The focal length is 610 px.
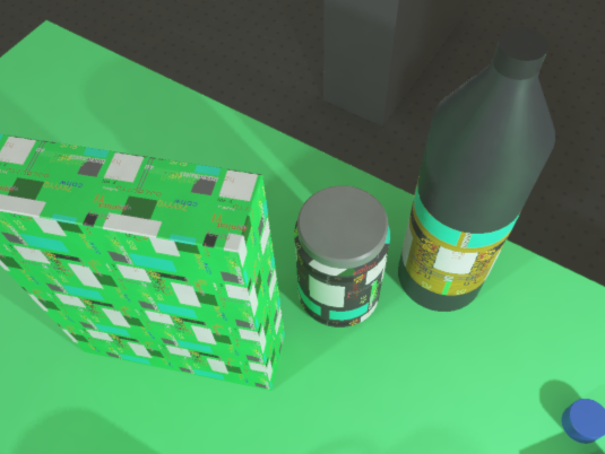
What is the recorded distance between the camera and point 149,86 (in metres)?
0.800

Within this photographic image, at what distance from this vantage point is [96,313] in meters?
0.496

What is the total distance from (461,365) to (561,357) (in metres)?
0.097

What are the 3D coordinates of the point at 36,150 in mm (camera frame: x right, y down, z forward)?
(-173, -50, 392)

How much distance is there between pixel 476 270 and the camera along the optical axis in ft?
1.795

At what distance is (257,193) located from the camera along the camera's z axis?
37.3cm

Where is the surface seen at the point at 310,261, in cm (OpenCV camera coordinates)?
(0.7, 3.0, 51.8)

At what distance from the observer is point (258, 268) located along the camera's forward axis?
41.5 centimetres

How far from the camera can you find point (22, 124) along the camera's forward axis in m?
0.771

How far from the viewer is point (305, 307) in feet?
1.998

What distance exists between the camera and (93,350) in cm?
59.5

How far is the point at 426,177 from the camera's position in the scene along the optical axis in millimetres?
479

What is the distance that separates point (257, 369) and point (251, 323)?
0.108 meters

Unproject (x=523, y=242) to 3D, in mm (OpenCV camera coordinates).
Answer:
(552, 39, 1526)
